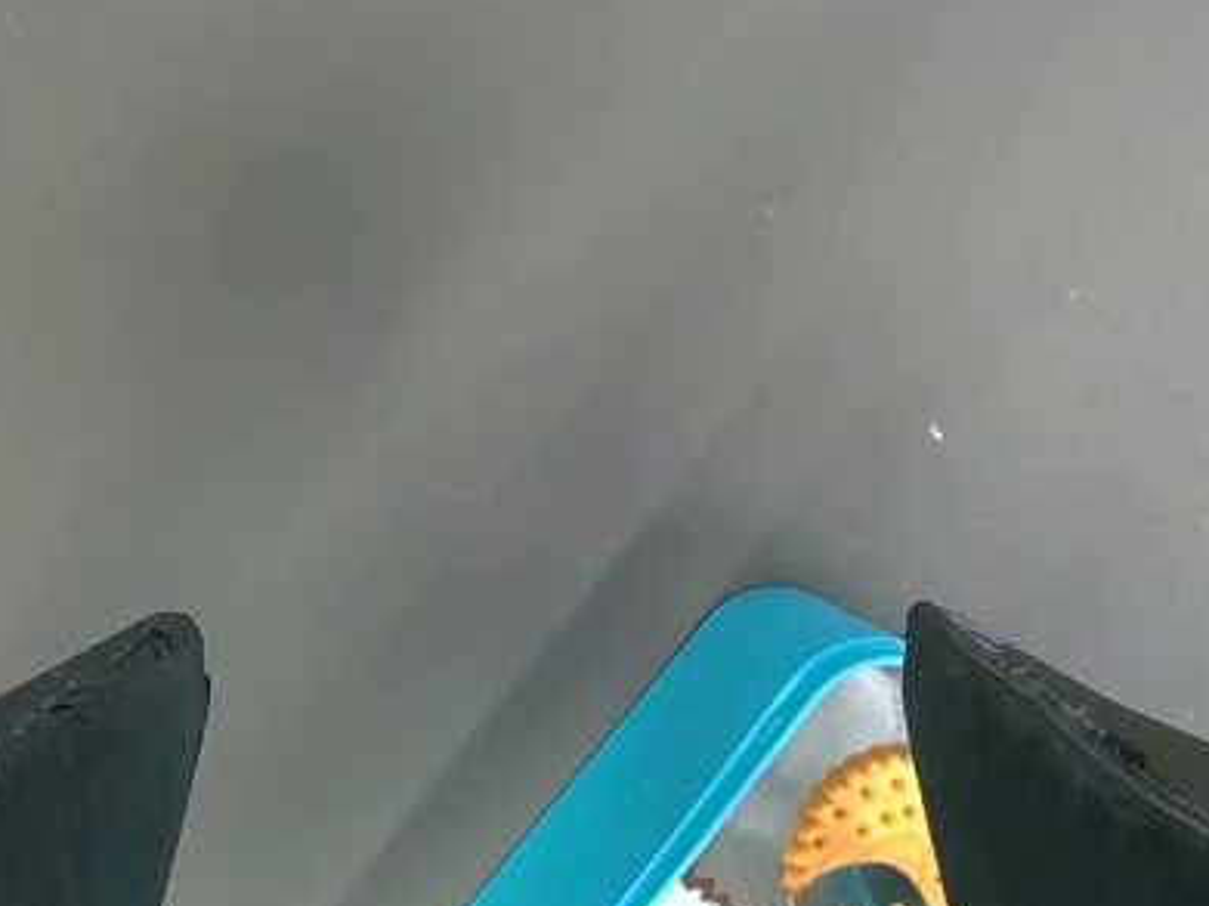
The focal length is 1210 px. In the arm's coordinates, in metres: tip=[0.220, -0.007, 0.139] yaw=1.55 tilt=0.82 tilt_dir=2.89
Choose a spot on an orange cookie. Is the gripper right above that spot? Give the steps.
Orange cookie: pixel (867, 808)
Where the gripper would land: (421, 525)
Error right in the picture ≈ 0.087 m
Error up in the picture ≈ -0.056 m
Picture right, in the arm's axes = (cos(yaw), sin(yaw)) = (cos(1.55), sin(1.55)) = (0.021, 1.000)
Picture up, in the arm's axes = (-sin(yaw), cos(yaw)) = (-1.000, 0.021)
Move = error right × picture right + error up × picture up = 0.087 × (0.021, 1.000) + (-0.056) × (-1.000, 0.021) = (0.058, 0.086) m
Target = tip + move = (0.220, -0.007) + (0.058, 0.086) = (0.278, 0.079) m
Distance to move = √(0.058² + 0.086²) = 0.104 m
Lined up (within 0.02 m)? 0.104 ≥ 0.02, so no
